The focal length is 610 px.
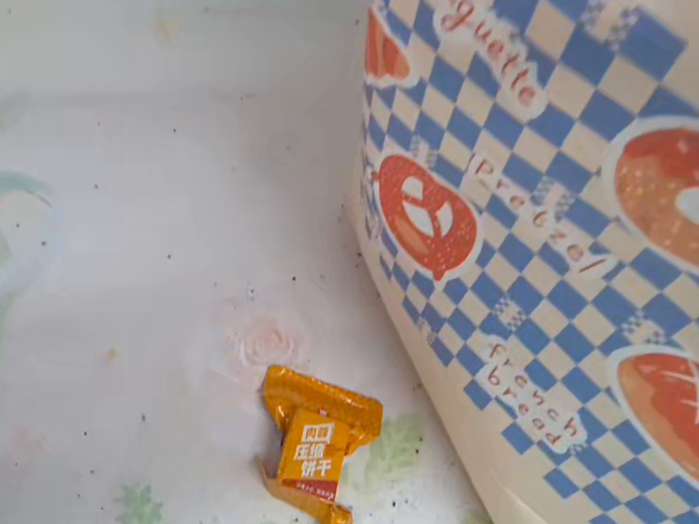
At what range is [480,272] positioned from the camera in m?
0.244

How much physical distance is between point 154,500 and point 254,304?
121 millimetres

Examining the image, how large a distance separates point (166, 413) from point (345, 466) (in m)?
0.102

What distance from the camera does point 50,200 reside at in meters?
0.363

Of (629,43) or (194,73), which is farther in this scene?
(194,73)

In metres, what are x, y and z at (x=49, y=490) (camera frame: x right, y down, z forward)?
(-0.146, 0.103, 0.281)

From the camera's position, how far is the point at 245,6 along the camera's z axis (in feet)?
1.708

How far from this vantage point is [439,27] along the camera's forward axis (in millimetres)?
190

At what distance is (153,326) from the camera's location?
1.121ft

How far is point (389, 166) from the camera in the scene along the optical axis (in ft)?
0.834

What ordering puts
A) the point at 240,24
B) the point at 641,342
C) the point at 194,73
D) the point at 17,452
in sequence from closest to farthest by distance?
the point at 641,342 → the point at 17,452 → the point at 194,73 → the point at 240,24

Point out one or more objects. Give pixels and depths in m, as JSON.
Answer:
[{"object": "paper bag", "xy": [679, 342], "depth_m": 0.195}]

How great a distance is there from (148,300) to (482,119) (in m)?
0.229

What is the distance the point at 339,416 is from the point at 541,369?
0.129 m

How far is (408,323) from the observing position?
0.991 ft

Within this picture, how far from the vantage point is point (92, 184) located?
1.242ft

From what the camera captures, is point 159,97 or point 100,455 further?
point 159,97

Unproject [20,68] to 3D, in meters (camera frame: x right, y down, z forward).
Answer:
(-0.229, -0.125, 0.410)
